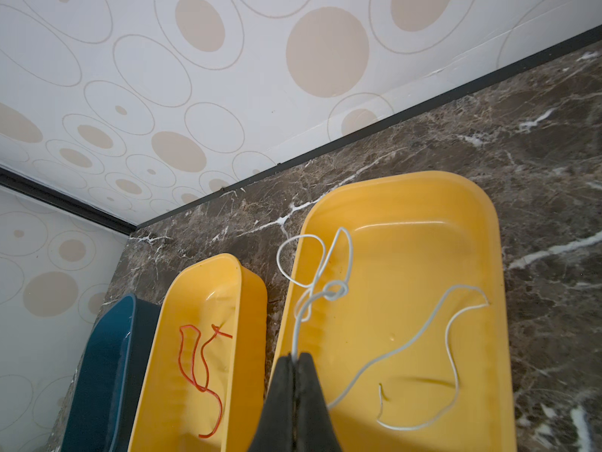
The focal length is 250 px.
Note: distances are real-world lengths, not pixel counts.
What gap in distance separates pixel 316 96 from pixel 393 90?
0.348 ft

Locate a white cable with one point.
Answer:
(333, 291)

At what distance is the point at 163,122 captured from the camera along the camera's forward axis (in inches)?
17.16

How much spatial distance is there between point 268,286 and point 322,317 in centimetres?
10.7

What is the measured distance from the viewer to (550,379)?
6.80 inches

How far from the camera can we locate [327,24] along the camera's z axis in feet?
0.949

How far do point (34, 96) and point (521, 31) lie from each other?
69.4 centimetres

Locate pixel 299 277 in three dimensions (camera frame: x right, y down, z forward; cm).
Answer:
(-0.2, 4.7, 25.1)

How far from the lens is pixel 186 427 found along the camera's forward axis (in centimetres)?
32.9

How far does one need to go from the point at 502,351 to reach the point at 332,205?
0.560ft

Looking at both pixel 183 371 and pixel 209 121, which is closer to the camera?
pixel 183 371

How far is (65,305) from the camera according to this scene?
65.4 centimetres

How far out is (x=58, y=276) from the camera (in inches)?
25.71

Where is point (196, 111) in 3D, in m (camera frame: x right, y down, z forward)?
(-0.172, -0.176, 0.411)

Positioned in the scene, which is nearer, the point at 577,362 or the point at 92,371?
the point at 577,362

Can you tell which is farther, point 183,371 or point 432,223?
point 183,371

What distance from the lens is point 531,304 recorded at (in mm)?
192

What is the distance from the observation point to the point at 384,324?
24.1 cm
